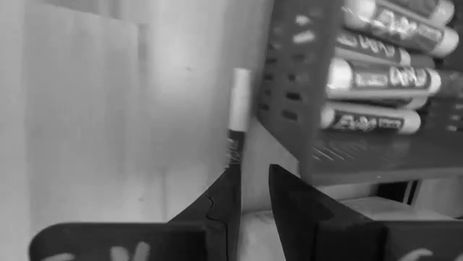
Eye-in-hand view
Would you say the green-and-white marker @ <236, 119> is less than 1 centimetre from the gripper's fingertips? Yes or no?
no
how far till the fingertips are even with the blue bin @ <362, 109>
Estimated 3.5 centimetres.
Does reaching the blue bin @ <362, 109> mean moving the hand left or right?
For the blue bin @ <362, 109>, it's right.
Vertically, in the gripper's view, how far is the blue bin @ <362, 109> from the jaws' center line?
Move 2.1 centimetres up.
